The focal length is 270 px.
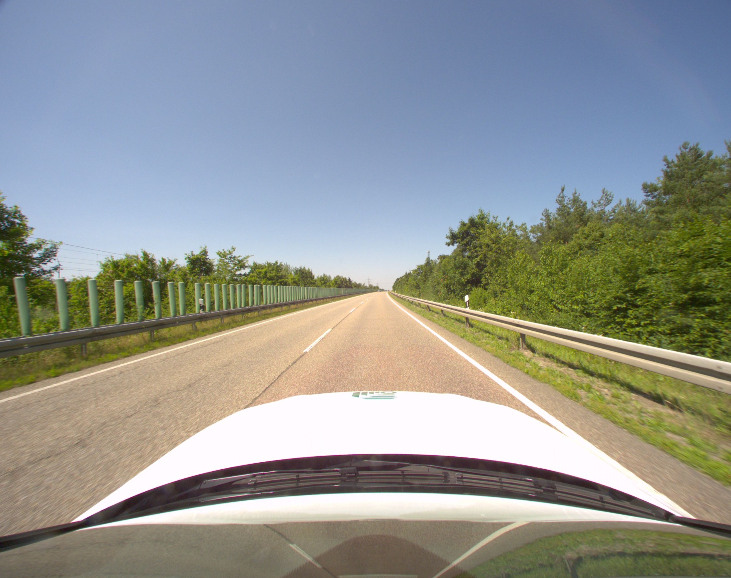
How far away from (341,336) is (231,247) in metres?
28.9

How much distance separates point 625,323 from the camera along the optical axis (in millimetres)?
7521

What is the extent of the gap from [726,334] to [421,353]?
253 inches

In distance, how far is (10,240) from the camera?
1308 centimetres

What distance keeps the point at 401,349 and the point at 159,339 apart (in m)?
7.29

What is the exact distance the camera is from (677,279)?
21.2 ft

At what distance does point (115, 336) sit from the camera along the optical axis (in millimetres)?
7166

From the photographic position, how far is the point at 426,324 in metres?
11.4

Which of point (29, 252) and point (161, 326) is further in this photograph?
point (29, 252)

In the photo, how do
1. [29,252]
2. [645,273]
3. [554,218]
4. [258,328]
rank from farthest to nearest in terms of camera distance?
[554,218]
[29,252]
[258,328]
[645,273]

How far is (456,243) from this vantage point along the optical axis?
26577mm

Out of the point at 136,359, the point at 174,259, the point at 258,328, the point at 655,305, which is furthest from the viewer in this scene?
the point at 174,259

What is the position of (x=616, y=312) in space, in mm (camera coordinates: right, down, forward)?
(7012, 708, 7808)

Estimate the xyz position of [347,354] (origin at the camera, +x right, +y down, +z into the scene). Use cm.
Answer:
(-56, 155, 642)

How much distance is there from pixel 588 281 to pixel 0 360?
15684 mm

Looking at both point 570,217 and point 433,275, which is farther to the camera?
point 570,217

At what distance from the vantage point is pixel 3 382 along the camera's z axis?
4561 millimetres

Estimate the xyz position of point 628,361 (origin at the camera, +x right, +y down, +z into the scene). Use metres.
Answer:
(3.52, 1.00, 3.73)

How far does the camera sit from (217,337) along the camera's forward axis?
9173mm

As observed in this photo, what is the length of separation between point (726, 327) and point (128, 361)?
12.7 meters

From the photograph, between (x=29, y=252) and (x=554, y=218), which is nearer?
(x=29, y=252)

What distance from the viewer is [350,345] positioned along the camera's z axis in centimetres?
736

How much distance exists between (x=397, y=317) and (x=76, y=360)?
11778 millimetres
